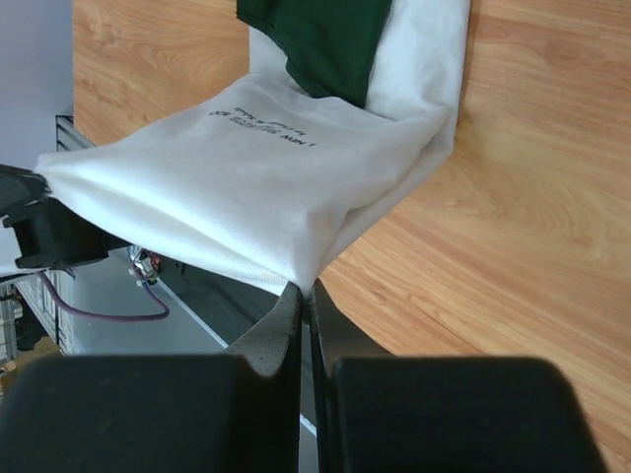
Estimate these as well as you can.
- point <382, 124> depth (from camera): 0.242m.
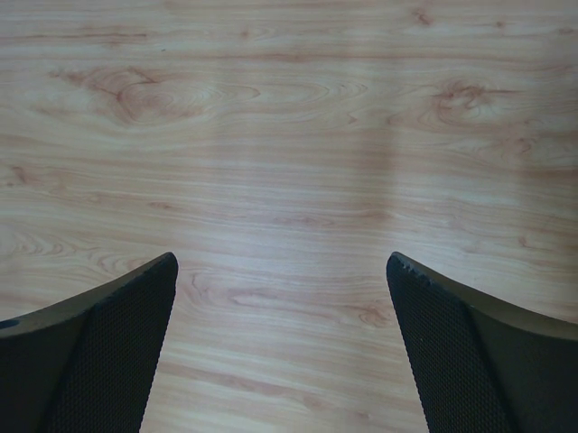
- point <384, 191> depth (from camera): 0.299m.
